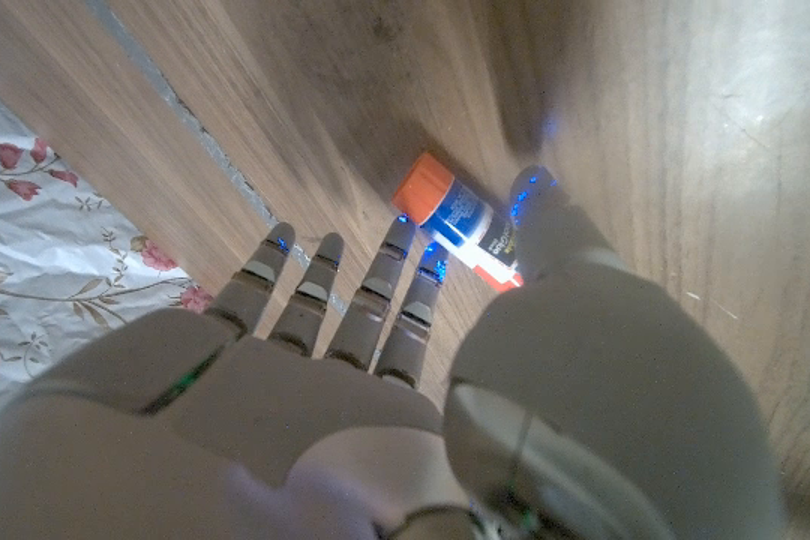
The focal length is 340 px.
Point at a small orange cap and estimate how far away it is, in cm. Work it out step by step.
Pixel: (429, 179)
Edge pixels: (406, 175), (440, 202)
Size in pixels = √((440 - 406)² + (202 - 175)²) = 43 px
True size ≈ 1.8 cm
Distance from the camera = focal length × true size / size in pixels = 340 × 1.8 / 43 = 14.2 cm
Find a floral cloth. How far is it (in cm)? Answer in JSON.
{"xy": [23, 269], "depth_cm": 34.3}
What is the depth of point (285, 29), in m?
0.14
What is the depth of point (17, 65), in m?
0.26
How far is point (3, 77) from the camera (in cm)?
28.4
